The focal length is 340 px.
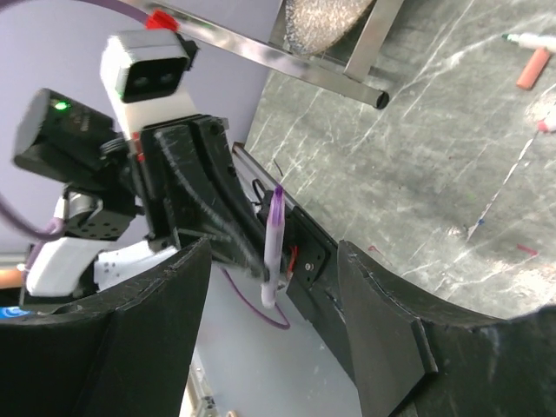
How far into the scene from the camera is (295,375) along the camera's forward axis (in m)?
0.53

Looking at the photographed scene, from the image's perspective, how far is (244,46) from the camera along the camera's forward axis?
347 millimetres

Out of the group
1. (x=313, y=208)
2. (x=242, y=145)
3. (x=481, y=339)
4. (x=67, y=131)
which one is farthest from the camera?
(x=242, y=145)

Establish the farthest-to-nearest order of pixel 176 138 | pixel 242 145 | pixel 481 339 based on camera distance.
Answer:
pixel 242 145, pixel 176 138, pixel 481 339

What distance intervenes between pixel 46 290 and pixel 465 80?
55.5 cm

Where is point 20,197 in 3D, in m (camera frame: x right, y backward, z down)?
(-0.505, -0.645, -0.017)

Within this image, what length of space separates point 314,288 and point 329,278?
0.04m

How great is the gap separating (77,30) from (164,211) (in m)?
0.47

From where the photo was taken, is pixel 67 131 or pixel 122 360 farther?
pixel 67 131

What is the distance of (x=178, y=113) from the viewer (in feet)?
0.80

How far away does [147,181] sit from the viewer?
236 millimetres

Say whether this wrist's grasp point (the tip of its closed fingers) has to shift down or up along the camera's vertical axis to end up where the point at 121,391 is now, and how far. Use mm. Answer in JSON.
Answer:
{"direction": "down", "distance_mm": 21}

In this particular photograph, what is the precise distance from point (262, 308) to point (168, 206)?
421 millimetres

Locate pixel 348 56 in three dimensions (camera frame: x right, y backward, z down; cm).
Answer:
(7.4, -38.9, -17.2)

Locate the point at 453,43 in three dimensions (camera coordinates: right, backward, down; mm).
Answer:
(181, -362, -175)

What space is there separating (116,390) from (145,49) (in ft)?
0.62

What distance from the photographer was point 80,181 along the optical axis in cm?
29.4

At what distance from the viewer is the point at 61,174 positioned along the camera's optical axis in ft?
0.91

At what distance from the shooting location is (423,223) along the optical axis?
37.4cm

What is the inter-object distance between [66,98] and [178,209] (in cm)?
12.8

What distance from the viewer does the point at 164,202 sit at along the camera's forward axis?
246mm

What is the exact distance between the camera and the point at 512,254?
0.30 metres

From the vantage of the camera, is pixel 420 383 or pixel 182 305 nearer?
pixel 420 383

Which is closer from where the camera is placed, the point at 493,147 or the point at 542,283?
the point at 542,283

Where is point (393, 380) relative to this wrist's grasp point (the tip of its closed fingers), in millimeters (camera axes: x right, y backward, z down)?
(28, 77, 19)

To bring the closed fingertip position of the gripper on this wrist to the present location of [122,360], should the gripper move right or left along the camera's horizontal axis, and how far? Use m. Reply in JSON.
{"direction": "left", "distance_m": 0.028}

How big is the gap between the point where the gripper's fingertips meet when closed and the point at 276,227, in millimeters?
53
